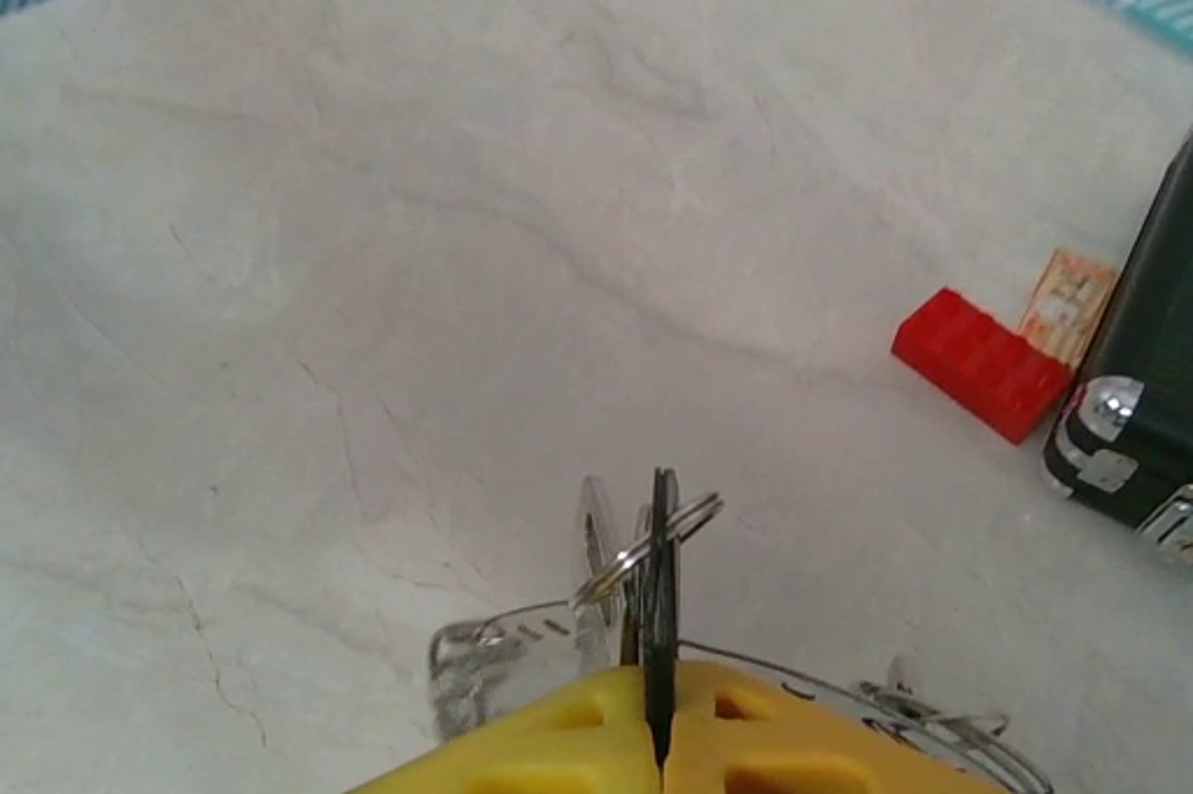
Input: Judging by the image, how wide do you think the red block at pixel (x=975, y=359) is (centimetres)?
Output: 3.4 cm, roughly.
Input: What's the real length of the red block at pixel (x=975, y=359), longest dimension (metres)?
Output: I'd put the red block at pixel (x=975, y=359) at 0.063 m.
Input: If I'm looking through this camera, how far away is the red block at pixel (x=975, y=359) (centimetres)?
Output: 36.1 cm or so.
